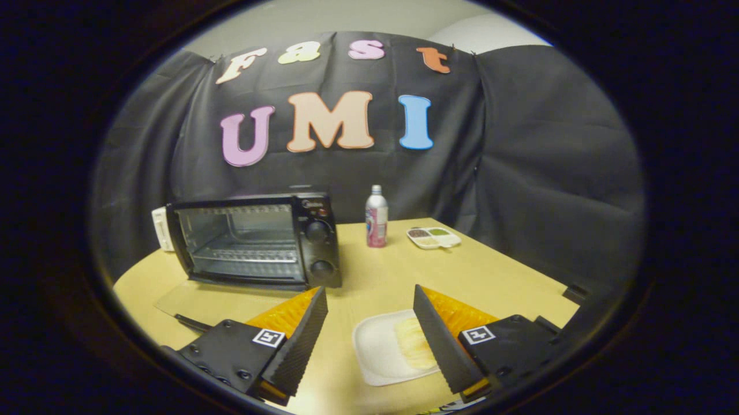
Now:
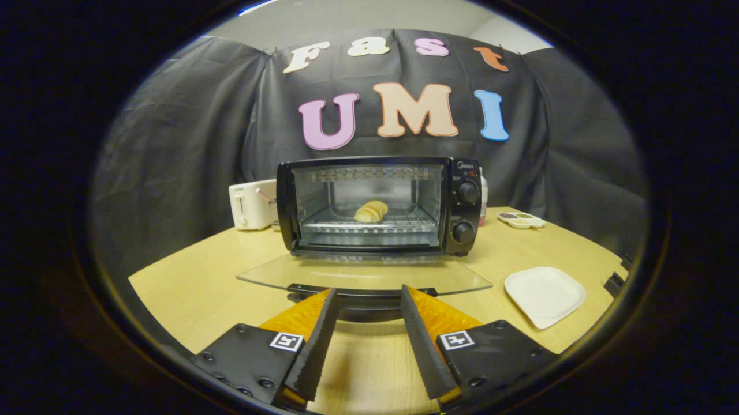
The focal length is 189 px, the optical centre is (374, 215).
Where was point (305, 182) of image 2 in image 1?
[193, 217]
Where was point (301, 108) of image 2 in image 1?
[223, 122]
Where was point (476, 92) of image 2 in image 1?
[400, 97]
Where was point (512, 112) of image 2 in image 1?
[442, 117]
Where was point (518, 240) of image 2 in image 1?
[417, 265]
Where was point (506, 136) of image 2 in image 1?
[429, 144]
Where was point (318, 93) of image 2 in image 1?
[240, 106]
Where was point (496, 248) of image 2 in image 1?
[381, 277]
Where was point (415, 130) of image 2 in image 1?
[327, 143]
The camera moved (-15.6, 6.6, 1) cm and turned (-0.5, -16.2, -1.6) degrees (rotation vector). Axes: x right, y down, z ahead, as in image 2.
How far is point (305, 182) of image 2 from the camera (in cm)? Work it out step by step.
In image 1: (193, 217)
Lens distortion: too large to triangulate
Depth by eye ≈ 33.4 cm
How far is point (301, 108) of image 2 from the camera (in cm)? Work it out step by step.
In image 1: (223, 122)
Lens distortion: too large to triangulate
Depth by eye ≈ 70.3 cm
